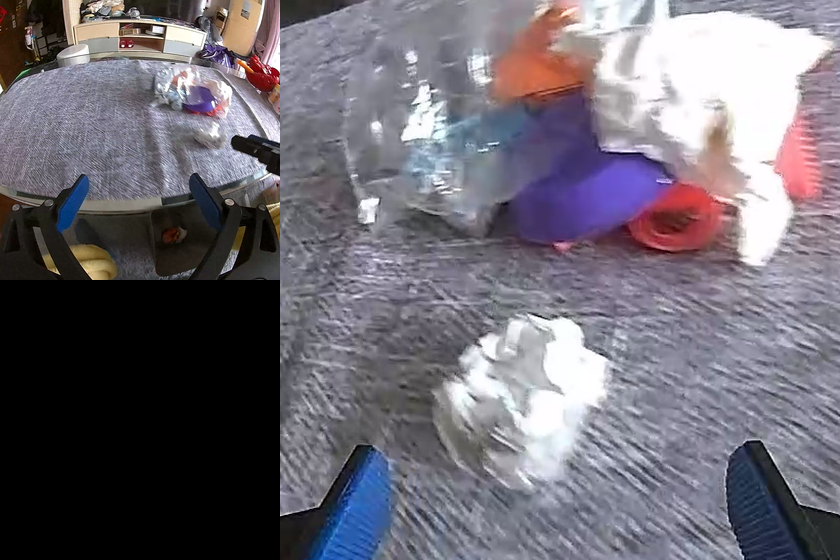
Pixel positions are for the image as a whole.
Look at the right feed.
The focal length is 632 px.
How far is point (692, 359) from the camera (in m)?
0.18
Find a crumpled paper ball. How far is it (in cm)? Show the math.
Position in the image: (522, 408)
Edges: (476, 473), (564, 317)
Size in the image = √((564 − 476)² + (473 − 317)²) = 179 px
Real size ≈ 4.9 cm
Depth = focal length × real size / size in the image = 632 × 4.9 / 179 = 17.3 cm
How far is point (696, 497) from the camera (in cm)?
15.7
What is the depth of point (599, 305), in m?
0.20
